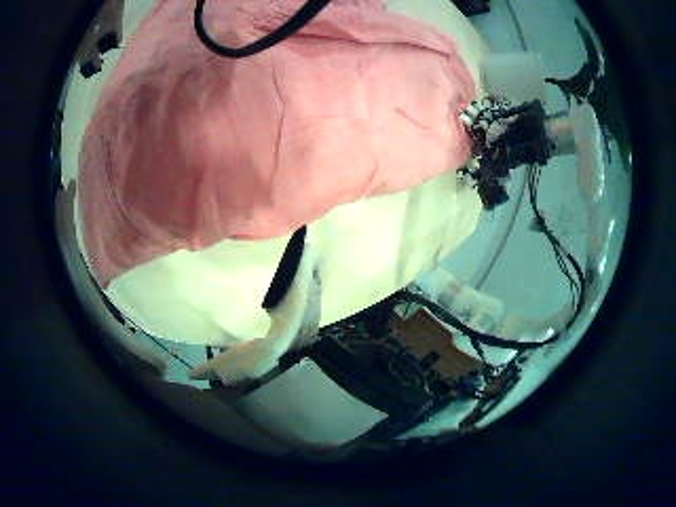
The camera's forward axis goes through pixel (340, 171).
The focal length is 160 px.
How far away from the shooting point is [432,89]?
20.8 cm

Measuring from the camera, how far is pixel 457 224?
1.342 feet

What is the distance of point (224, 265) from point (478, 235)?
135.8cm

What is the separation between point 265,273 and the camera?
0.164 metres

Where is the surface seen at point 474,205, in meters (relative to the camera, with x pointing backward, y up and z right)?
(-0.462, -0.126, 0.484)

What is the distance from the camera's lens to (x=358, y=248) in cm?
22.3

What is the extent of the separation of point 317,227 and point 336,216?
27mm

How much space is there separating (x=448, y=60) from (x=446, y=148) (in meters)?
0.179

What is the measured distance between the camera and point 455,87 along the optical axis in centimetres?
25.5

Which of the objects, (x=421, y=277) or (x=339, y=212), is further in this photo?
(x=421, y=277)

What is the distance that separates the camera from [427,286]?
0.381 meters

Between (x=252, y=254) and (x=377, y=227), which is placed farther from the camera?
(x=377, y=227)

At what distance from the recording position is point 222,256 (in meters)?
0.136

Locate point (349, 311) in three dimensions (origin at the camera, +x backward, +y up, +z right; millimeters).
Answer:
(-268, -299, 20)

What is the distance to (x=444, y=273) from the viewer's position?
375 mm

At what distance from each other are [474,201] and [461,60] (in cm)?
45.2

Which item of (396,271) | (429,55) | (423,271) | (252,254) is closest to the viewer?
(252,254)

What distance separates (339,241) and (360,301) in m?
0.193

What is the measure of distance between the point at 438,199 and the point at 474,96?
0.951 ft

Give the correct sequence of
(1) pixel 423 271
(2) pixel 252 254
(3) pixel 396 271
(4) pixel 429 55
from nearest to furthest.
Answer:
1. (2) pixel 252 254
2. (4) pixel 429 55
3. (3) pixel 396 271
4. (1) pixel 423 271

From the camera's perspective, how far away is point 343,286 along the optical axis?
0.233 m

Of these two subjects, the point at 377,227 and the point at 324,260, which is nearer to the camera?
the point at 324,260

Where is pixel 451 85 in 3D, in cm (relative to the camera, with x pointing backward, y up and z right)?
(-24.5, 16.5, 21.3)
